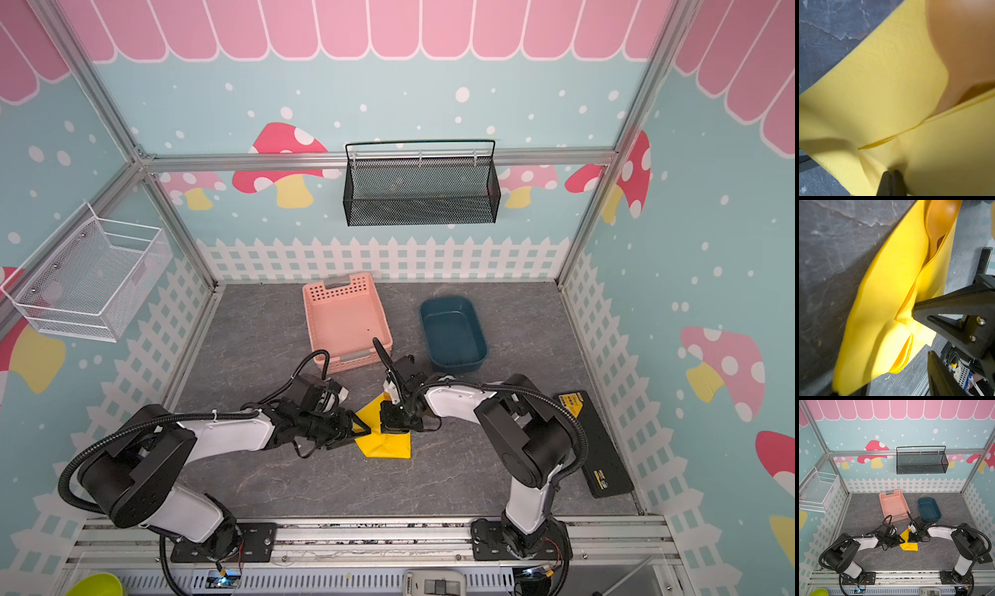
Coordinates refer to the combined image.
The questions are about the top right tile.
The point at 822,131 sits 0.115 m from the camera.
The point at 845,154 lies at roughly 0.114 m from the camera.
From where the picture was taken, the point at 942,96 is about 0.063 m away.
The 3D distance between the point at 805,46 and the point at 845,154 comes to 0.088 m.
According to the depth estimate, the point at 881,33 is 0.070 m from the camera.
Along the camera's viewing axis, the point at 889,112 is 0.081 m out.
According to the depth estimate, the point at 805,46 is 0.107 m from the camera.
